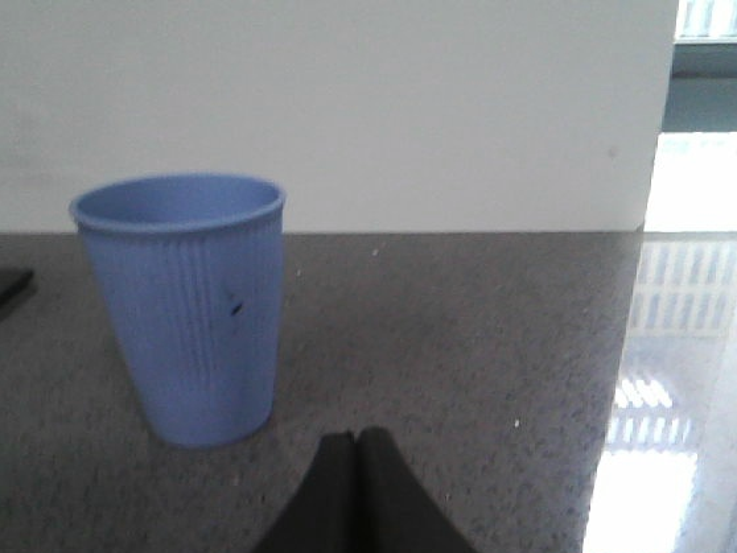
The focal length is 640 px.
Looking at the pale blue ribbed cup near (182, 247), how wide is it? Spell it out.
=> Seven centimetres.
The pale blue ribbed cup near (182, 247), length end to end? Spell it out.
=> Twelve centimetres.
